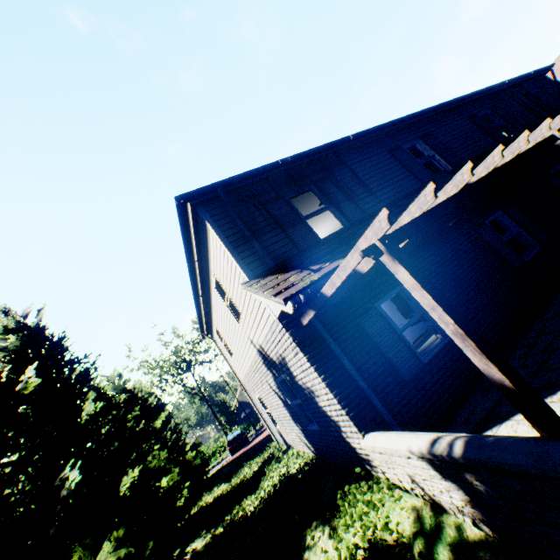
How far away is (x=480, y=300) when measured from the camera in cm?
699

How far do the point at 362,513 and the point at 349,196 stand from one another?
6879 mm

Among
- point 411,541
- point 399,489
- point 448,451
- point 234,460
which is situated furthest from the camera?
point 234,460

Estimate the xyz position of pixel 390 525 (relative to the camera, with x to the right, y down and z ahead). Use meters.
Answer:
(1.66, 3.68, 4.20)

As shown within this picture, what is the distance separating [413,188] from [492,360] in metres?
7.22

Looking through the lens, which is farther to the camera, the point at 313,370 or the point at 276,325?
the point at 276,325

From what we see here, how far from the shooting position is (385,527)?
388cm

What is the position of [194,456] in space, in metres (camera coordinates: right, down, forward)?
(-7.36, 15.22, 24.17)

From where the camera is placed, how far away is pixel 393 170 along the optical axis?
870 cm

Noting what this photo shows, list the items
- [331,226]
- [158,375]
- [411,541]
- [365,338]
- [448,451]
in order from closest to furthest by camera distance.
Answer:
[448,451], [411,541], [365,338], [331,226], [158,375]

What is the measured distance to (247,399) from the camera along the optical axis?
5853 cm

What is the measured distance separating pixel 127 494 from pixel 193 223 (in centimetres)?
1055

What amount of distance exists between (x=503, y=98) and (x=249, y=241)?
14.4 m

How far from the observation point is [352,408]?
17.1 ft

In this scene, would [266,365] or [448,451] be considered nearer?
[448,451]

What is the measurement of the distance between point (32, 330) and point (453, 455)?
1302cm

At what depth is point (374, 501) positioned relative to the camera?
185 inches

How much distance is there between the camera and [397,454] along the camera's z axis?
4125 millimetres

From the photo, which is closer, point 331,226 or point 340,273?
point 340,273

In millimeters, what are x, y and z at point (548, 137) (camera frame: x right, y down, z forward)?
(4613, -2446, 4816)

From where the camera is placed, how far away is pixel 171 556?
30.9 ft

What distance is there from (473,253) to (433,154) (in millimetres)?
3957

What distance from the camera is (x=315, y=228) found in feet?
41.0
